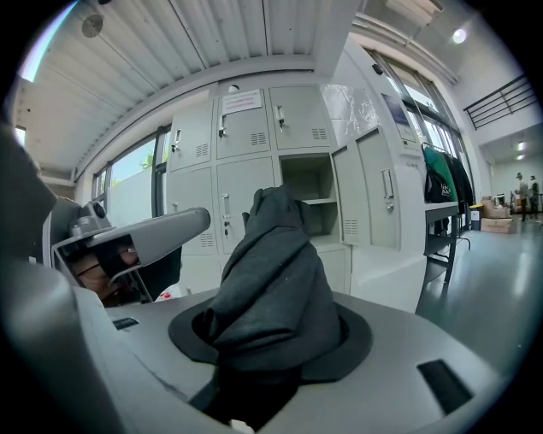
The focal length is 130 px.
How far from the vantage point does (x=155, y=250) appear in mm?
84

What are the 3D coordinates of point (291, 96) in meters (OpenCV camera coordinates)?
(0.104, -0.638, 0.534)

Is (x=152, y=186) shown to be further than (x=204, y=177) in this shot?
Yes

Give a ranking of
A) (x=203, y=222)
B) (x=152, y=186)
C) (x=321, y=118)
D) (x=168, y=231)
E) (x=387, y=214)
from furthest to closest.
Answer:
(x=152, y=186) > (x=321, y=118) > (x=387, y=214) > (x=203, y=222) > (x=168, y=231)

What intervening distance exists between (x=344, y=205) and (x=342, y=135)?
16.78 inches

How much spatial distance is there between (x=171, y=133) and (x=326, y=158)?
88.6cm

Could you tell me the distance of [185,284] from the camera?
56.9 cm

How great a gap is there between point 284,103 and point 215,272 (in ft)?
2.976

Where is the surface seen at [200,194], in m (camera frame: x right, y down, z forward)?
(-0.334, -0.107, 0.558)

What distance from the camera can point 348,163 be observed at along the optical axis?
45.8 centimetres

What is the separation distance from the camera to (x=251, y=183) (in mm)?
546

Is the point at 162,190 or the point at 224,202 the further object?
the point at 162,190

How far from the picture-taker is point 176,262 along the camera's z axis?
118 millimetres

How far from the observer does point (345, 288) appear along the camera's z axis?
1.742 feet

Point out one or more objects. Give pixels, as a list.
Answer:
- dark fabric [272,282]
- open locker [309,200]

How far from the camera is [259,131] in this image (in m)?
0.544

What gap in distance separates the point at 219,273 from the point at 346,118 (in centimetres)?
111.3

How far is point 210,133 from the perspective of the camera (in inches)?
21.87
